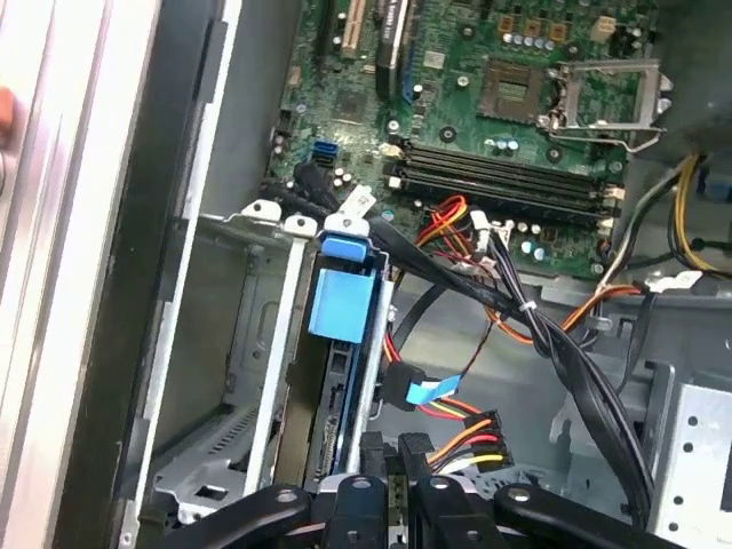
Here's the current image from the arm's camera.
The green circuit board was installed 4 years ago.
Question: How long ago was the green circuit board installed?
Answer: 4 years ago

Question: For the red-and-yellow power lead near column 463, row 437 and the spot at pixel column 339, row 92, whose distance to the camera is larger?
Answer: The farther one is the spot at pixel column 339, row 92.

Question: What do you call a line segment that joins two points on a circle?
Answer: It is called a chord.

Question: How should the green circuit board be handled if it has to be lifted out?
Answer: Unplug everything from it first, then hold it by its edges without touching the components.

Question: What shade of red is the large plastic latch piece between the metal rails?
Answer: It isn't red; it's blue.

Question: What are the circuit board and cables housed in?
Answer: They are inside an opened metal computer case.

